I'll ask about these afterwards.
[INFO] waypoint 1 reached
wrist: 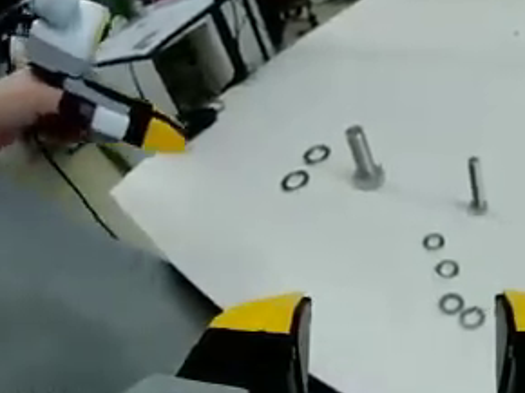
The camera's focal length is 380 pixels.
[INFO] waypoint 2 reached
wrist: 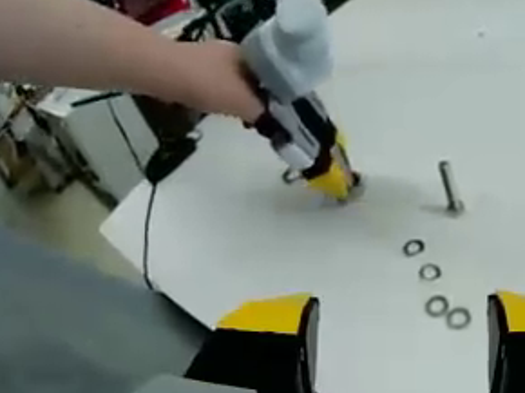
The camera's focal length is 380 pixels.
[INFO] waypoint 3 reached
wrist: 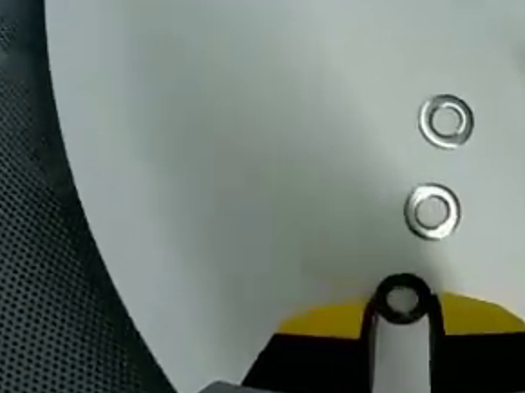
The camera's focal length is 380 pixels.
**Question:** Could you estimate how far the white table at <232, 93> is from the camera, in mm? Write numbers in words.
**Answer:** One hundred forty-two millimetres

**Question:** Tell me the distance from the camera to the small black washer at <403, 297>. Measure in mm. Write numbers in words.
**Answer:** One hundred twenty-one millimetres

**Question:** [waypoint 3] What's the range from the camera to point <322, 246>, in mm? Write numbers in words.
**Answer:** One hundred thirty millimetres

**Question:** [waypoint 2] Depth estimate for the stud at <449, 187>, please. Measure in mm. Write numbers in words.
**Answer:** Two hundred ninety-five millimetres

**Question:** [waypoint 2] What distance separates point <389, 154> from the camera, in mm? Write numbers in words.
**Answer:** Four hundred eighteen millimetres

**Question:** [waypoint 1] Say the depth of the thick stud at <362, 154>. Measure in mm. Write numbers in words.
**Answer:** Three hundred sixty-eight millimetres

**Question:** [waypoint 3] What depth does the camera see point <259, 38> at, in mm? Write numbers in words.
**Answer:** One hundred forty-one millimetres

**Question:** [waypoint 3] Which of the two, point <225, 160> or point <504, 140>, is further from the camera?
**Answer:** Point <225, 160>

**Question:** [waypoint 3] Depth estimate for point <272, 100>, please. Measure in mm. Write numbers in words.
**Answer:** One hundred thirty-seven millimetres

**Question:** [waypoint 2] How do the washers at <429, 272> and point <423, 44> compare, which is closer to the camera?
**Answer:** The washers at <429, 272>

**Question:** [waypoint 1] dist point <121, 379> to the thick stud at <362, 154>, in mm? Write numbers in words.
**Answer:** Three hundred forty-two millimetres

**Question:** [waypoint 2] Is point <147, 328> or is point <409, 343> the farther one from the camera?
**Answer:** Point <147, 328>

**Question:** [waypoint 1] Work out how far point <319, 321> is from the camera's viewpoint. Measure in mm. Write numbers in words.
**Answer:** Three hundred five millimetres

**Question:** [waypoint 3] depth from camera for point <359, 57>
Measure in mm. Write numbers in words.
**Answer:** One hundred twenty-nine millimetres

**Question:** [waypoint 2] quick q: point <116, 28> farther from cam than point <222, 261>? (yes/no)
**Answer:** No

